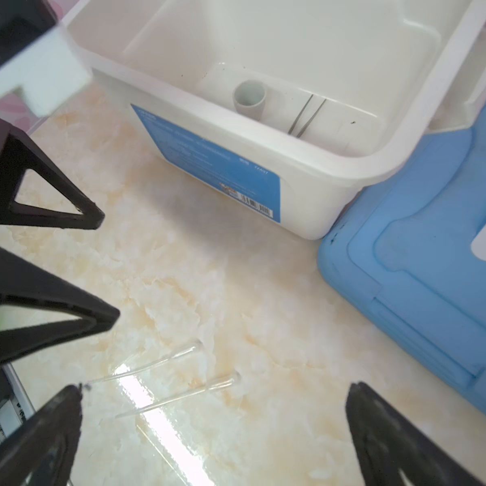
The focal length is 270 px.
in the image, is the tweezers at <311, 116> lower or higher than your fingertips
higher
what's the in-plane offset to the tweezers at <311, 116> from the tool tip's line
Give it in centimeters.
13.9 to the right, then 6.6 up
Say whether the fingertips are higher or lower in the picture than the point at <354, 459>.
higher
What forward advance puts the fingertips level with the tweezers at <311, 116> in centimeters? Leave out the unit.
34.1
